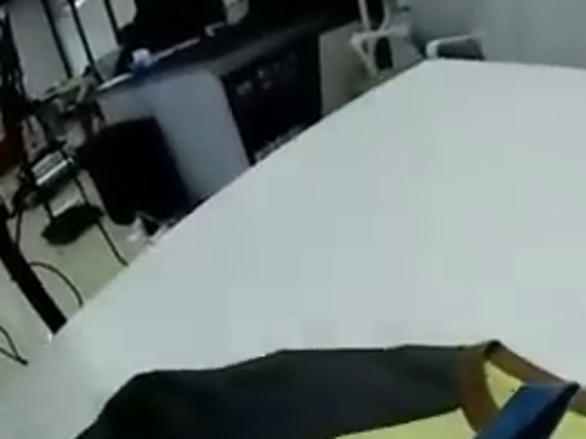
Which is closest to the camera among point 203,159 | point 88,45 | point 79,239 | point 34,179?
point 203,159

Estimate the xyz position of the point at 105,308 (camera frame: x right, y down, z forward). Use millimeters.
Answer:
(-200, 84, 463)

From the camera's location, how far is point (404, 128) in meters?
0.62

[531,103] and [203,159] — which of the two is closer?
[531,103]

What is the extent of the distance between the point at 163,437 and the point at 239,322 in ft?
0.40

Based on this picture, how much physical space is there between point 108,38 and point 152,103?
351.5 centimetres

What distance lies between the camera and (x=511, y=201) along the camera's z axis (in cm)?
40.2

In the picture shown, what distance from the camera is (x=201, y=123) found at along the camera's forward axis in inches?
83.51

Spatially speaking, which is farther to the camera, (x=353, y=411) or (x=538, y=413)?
(x=353, y=411)

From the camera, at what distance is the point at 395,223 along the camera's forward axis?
16.63 inches

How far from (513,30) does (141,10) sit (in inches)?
76.99

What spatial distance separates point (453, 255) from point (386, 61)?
212.1cm

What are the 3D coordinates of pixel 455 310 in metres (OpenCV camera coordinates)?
(0.112, 0.062, 0.307)

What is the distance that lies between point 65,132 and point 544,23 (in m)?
4.05

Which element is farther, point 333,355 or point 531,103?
point 531,103

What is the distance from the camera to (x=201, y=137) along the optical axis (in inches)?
85.44

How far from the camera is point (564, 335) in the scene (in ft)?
0.84

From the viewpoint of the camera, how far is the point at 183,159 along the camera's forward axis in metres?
2.34

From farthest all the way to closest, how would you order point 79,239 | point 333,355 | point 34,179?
point 34,179, point 79,239, point 333,355

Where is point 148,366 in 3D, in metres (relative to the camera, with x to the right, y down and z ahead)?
(-0.122, 0.113, 0.360)

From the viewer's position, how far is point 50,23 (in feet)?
17.11

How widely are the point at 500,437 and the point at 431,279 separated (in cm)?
23.2

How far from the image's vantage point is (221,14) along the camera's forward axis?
8.836 feet
